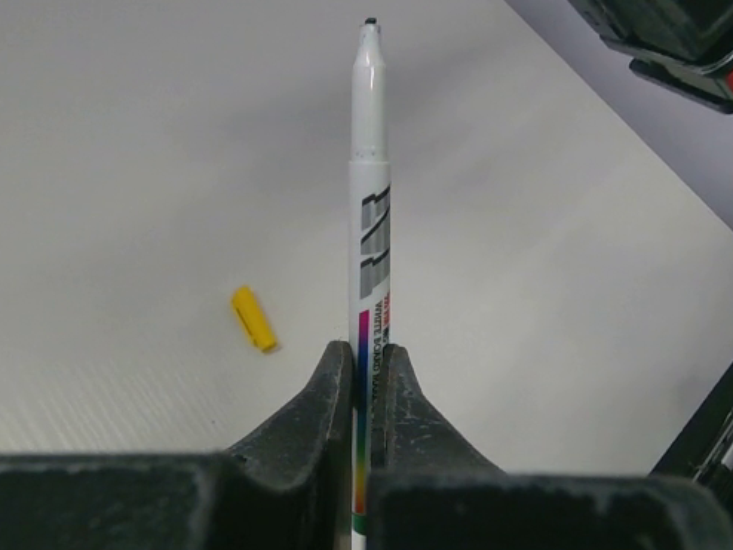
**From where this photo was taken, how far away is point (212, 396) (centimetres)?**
32.9 cm

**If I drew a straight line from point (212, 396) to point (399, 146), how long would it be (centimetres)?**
25.1 cm

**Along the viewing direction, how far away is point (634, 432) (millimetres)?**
404 mm

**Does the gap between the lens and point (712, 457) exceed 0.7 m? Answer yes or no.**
No

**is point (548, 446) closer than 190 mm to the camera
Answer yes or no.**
No

